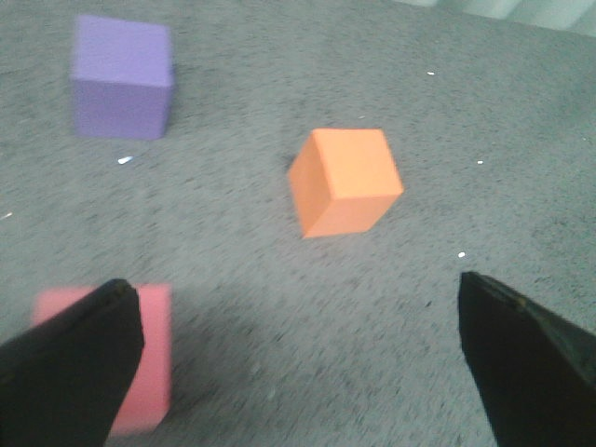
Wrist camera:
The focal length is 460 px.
- depth reading for the spot at column 295, row 225: 0.362 m
- estimated depth of the spot at column 160, row 258: 0.310 m
- dist the spot at column 304, row 155 to the spot at column 271, row 36: 0.178 m
- nearest to cam (the spot at column 19, row 167|the spot at column 271, row 36): the spot at column 19, row 167
- the spot at column 382, row 209 depth estimate: 0.350 m
- the spot at column 375, row 315 camera distance: 0.344 m
- spatial distance the spot at column 295, row 225 to the spot at column 375, row 315: 0.091 m
